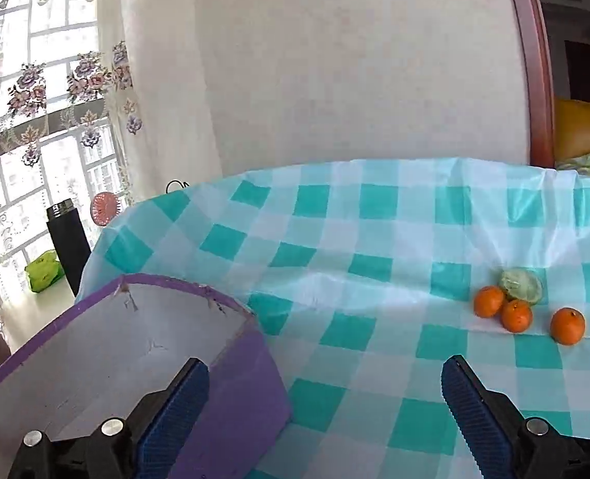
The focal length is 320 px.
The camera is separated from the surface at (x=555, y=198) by 340 mm.
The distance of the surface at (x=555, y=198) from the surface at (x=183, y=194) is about 559 mm.
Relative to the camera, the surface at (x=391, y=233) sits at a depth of 454 mm.
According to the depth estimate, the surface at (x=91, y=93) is 860 mm from the camera.
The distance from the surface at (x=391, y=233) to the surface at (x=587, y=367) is 327 mm.
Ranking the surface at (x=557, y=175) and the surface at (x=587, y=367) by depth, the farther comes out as the surface at (x=557, y=175).
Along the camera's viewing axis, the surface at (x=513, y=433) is 55 mm out.
